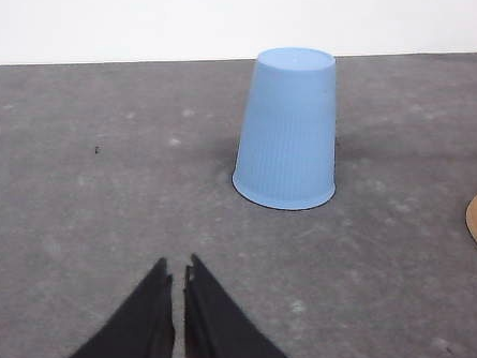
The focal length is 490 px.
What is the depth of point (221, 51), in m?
0.726
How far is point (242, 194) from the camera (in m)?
0.399
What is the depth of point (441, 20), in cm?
71.3
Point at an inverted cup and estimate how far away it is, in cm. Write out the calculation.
Position in the image: (286, 129)
Endpoints: (283, 209), (285, 47)
Apparent span = sqrt((285 - 283)^2 + (209 - 47)^2) = 162 px
True span: about 12.6 cm
Depth = focal length * true span / apparent span = 490 * 12.6 / 162 = 38.1 cm
